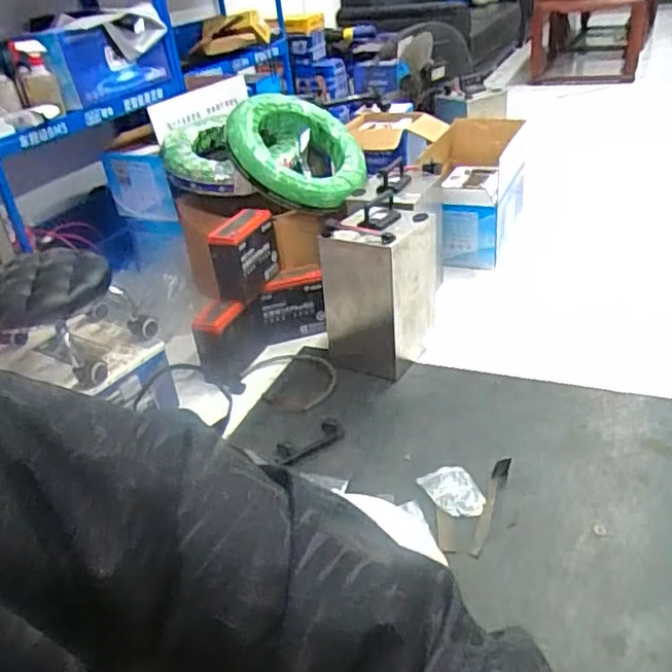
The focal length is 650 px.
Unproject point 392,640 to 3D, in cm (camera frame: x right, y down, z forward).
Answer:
(2.7, 14.7, 31.1)

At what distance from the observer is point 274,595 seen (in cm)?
30.9

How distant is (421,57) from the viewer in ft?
7.861

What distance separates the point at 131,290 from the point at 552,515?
1.164 meters

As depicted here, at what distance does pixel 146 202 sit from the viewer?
186.2 cm

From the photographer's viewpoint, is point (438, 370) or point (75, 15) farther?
point (75, 15)

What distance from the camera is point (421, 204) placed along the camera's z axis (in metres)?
1.703

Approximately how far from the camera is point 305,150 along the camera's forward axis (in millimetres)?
1708

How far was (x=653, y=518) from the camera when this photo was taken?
1.051 m

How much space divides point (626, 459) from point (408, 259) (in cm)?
57.7

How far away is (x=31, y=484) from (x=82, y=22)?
1708 millimetres

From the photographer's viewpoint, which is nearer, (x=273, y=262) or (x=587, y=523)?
(x=587, y=523)

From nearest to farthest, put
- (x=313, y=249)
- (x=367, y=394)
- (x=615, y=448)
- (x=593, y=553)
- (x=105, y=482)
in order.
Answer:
(x=105, y=482) → (x=593, y=553) → (x=615, y=448) → (x=367, y=394) → (x=313, y=249)

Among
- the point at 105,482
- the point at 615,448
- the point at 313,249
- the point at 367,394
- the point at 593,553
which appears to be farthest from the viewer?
the point at 313,249

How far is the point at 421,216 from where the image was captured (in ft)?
4.653

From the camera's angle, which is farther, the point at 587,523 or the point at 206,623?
the point at 587,523

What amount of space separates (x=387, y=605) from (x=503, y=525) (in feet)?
2.749

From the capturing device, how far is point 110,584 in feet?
0.923

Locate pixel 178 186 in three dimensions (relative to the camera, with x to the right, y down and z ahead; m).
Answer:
(-0.417, -0.396, 1.724)

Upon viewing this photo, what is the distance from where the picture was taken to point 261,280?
160.6 centimetres

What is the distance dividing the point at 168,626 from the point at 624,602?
86.3 cm

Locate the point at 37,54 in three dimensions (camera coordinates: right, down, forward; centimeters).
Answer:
(-73.9, -69.8, 161.7)

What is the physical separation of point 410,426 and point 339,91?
1.771 meters
